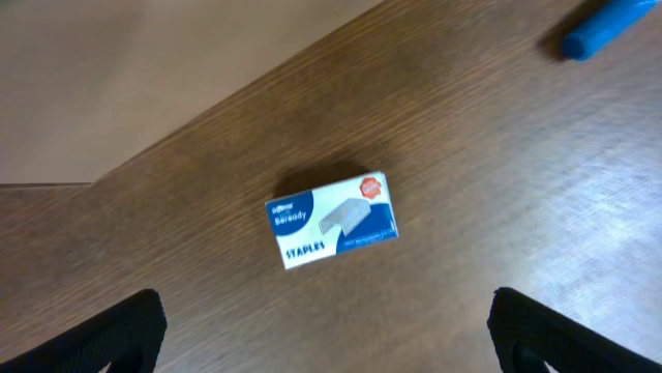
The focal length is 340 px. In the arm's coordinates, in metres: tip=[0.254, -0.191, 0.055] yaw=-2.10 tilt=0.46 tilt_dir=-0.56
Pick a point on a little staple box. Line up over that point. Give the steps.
Little staple box: at (333, 220)
Going straight down, the gripper lands at: (327, 258)
Offset right in the image ≈ 0.002 m
Offset up in the image ≈ 0.020 m
Image right, in the arm's axes = (cos(yaw), sin(yaw)) = (cos(-2.10), sin(-2.10)) = (-0.505, -0.863)
Image up, in the arm's axes = (-sin(yaw), cos(yaw)) = (0.863, -0.505)
Move = offset right × image right + offset up × image up = 0.002 × (-0.505, -0.863) + 0.020 × (0.863, -0.505) = (0.016, -0.012) m
Target = tip + move = (0.254, -0.191) + (0.016, -0.012) = (0.270, -0.203) m
Distance to move = √(0.016² + (-0.012)²) = 0.02000 m
Lined up to begin with (within 0.02 m)? 0.02000 ≥ 0.02, so no
